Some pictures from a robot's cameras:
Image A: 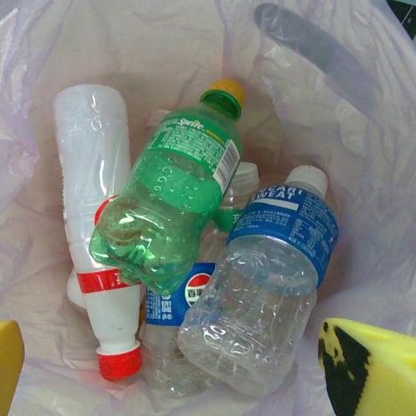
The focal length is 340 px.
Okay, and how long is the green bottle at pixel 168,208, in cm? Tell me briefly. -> around 16.2 cm
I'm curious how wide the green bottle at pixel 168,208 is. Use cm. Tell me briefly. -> About 5.7 cm.
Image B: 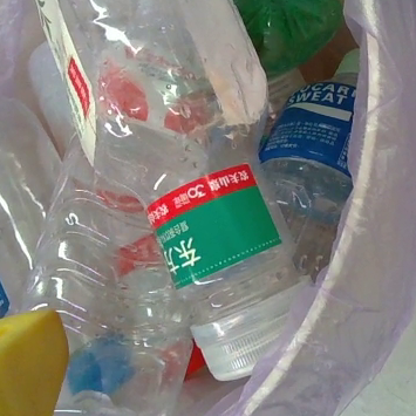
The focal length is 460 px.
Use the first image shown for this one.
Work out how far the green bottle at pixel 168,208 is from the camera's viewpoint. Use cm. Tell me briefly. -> 18.9 cm or so.
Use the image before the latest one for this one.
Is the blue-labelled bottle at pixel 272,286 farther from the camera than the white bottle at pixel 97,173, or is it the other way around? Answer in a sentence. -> The white bottle is farther.
